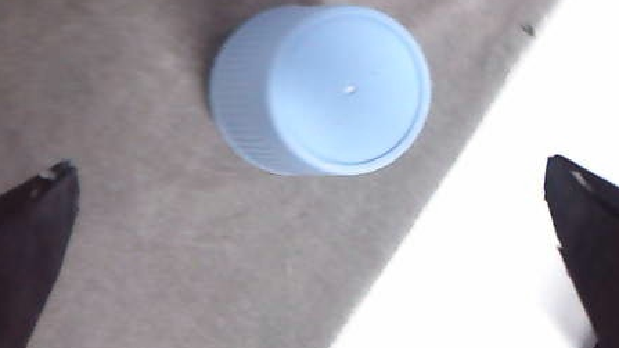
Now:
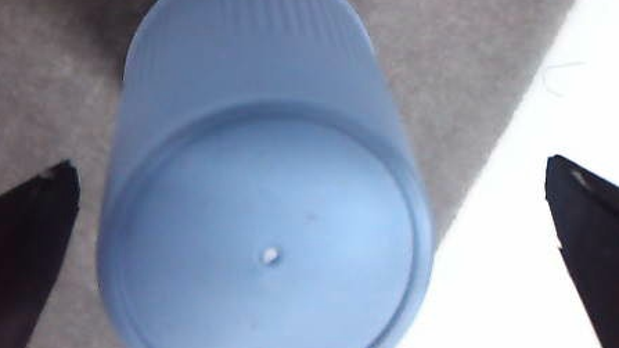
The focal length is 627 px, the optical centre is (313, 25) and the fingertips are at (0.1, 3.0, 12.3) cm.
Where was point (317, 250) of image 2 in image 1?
[373, 90]
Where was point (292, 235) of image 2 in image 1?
[362, 79]
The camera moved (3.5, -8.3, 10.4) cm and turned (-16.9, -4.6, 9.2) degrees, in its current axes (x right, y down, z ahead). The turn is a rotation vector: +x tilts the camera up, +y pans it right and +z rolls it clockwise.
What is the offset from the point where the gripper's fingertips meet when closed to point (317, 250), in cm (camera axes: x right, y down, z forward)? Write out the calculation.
Same point in image 1: (373, 90)
Lens distortion: small
Without the rotation = (373, 90) rotated by (16.9, 4.6, -9.2) degrees = (421, -111)
Disparity in y = -111 − 250 = -361 px
Pixels from centre = -111 − 25 = -136 px
Depth = (focal length × move down − pixels from centre × move ahead) / disparity = (627 × (-8.3) − (-136) × 10.4) / (-361) = (-5204.1 − (-1414.4)) / (-361) = -3789.7 / (-361) = 10.5 cm
Right of the camera = (x − centre x) × depth / focal length = (317 − 313) × 10.5 / 627 = 0.1 cm
Down from the camera = (y − centre y) × depth / focal length = (250 − 25) × 10.5 / 627 = 3.8 cm
From the fingertips = (right, down, depth) − fingertips = (0.1, 3.8, 10.5) − (0.1, 3.0, 12.3) = (0.0, 0.8, -1.8) cm
Between the fingers? yes
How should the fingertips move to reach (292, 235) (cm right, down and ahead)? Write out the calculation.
Same point in image 1: (362, 79)
Lens distortion: small
Without the rotation = (362, 79) rotated by (16.9, 4.6, -9.2) degrees = (408, -121)
Disparity in y = -121 − 235 = -356 px
Pixels from centre = -121 − 25 = -146 px
Depth = (focal length × move down − pixels from centre × move ahead) / disparity = (627 × (-8.3) − (-146) × 10.4) / (-356) = (-5204.1 − (-1518.4)) / (-356) = -3685.7 / (-356) = 10.4 cm
Right of the camera = (x − centre x) × depth / focal length = (292 − 313) × 10.4 / 627 = -0.3 cm
Down from the camera = (y − centre y) × depth / focal length = (235 − 25) × 10.4 / 627 = 3.5 cm
From the fingertips = (right, down, depth) − fingertips = (-0.3, 3.5, 10.4) − (0.1, 3.0, 12.3) = (-0.4, 0.5, -1.9) cm
Between the fingers? yes
